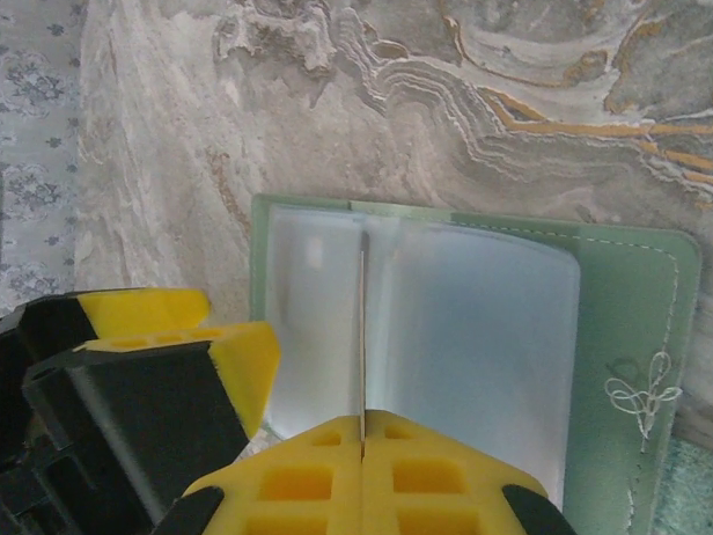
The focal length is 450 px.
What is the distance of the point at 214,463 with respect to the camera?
0.139m

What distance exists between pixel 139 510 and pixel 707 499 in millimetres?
143

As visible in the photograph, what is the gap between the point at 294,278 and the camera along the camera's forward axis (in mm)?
191

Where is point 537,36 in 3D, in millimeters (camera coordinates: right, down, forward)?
(45, -57, 111)

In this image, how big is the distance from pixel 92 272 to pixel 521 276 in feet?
1.508

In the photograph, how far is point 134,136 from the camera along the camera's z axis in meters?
0.334

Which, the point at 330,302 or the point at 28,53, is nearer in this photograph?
the point at 330,302

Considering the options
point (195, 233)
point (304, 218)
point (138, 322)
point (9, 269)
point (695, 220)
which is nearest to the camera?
point (695, 220)

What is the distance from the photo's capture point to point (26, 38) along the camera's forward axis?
0.453 meters

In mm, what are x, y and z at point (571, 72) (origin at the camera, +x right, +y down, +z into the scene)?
(50, -46, 105)

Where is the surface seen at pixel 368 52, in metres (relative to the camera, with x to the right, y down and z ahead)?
(0.004, -0.073, 0.153)

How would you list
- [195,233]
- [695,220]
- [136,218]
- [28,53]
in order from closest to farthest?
[695,220] → [195,233] → [136,218] → [28,53]

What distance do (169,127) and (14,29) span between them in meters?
0.311

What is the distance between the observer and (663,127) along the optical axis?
0.092 m

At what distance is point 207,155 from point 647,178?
21.3cm

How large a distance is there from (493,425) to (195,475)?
0.291 feet

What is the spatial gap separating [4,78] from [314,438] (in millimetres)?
558

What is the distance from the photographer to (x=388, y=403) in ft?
0.495

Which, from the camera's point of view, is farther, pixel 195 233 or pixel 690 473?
pixel 195 233

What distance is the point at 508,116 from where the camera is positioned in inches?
4.62

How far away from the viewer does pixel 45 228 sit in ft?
1.733

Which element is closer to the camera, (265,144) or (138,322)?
(265,144)

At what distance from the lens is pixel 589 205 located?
104 millimetres
